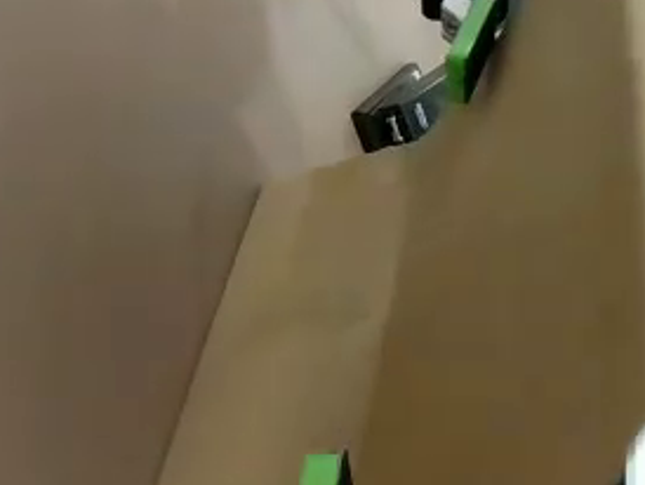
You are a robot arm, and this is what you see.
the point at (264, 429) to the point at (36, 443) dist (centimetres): 7.5
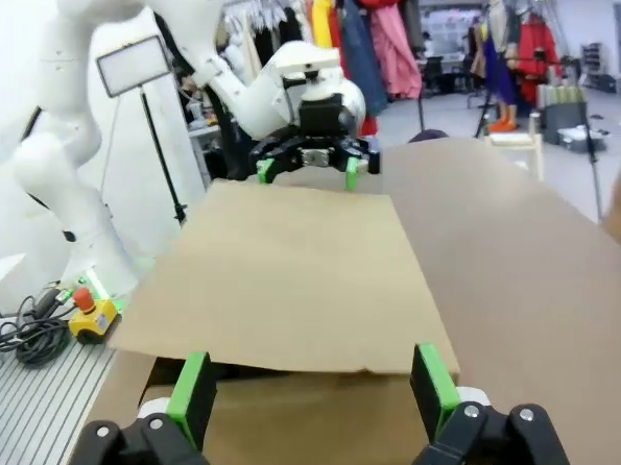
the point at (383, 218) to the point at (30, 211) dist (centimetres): 229.9
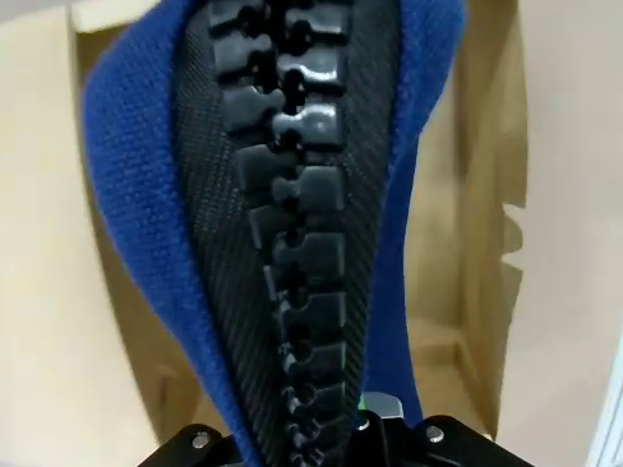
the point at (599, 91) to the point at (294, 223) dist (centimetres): 27.9
